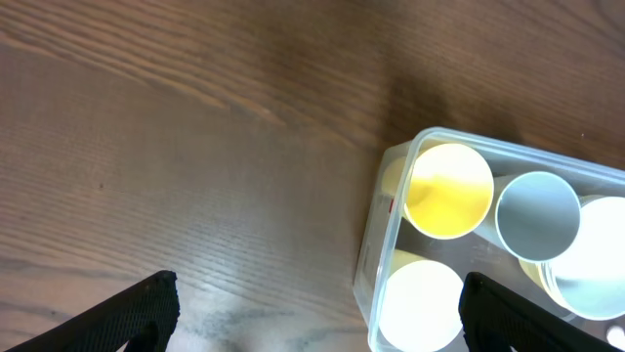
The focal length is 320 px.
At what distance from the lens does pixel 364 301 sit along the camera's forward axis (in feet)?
0.906

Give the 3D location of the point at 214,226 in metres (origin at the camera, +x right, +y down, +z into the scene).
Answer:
(-0.101, 0.049, 0.315)

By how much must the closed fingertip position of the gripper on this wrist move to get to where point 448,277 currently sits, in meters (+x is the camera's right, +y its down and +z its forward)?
(0.109, 0.048, 0.161)

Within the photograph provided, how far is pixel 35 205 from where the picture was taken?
293 millimetres

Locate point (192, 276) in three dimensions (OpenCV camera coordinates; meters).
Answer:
(-0.122, 0.099, 0.315)

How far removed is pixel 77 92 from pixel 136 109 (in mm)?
54

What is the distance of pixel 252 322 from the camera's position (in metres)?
0.324

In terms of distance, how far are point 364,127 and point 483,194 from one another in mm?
130

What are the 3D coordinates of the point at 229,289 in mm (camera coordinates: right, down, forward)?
(-87, 114, 320)

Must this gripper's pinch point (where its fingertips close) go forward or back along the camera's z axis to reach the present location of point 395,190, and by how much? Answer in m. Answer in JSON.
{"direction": "forward", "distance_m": 0.162}

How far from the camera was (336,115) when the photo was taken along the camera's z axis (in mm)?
326

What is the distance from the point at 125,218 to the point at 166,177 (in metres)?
0.055

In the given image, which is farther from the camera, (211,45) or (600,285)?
(600,285)

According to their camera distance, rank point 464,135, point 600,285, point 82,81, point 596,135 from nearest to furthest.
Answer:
point 464,135, point 82,81, point 600,285, point 596,135

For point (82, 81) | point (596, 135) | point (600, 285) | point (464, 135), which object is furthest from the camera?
point (596, 135)

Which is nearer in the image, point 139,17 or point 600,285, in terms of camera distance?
point 139,17

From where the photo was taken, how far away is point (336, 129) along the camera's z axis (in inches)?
12.88

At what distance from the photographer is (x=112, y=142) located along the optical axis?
0.299 metres

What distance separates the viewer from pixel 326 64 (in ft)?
1.059

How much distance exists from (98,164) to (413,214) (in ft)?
1.011

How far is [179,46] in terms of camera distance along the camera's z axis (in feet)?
0.995

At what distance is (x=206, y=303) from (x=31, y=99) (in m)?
0.251

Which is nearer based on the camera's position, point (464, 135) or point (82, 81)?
point (464, 135)

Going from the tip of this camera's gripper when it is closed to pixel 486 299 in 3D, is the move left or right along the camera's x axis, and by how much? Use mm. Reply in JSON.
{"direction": "right", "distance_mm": 43}

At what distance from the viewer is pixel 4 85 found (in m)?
0.285

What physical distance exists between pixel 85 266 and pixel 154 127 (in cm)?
14.9

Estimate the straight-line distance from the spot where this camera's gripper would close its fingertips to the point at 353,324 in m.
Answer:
0.276
